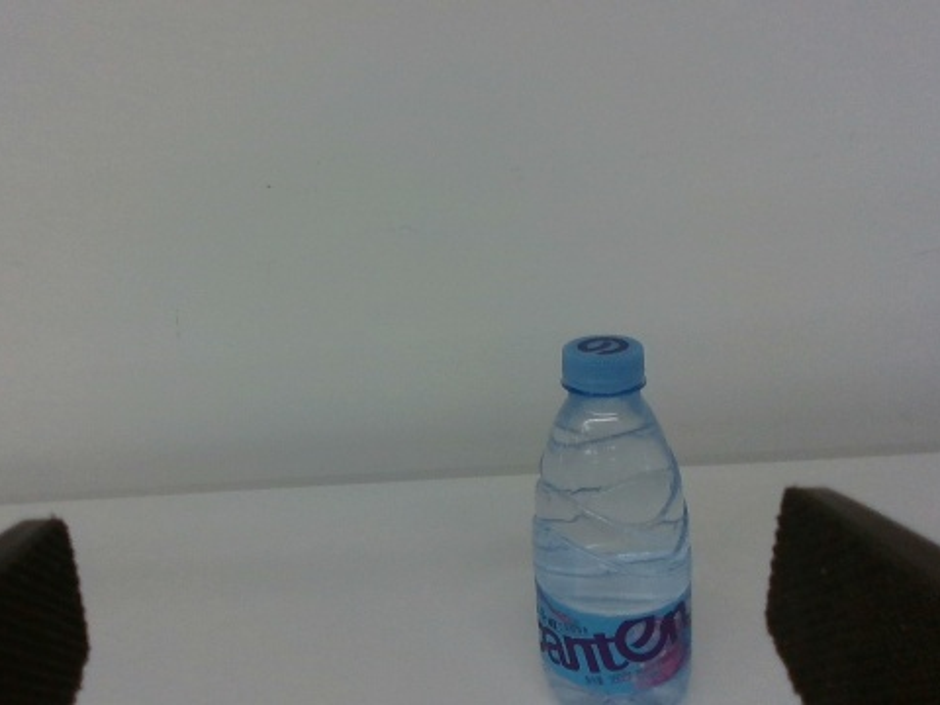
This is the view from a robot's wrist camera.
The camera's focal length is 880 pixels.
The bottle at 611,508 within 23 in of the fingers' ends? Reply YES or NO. YES.
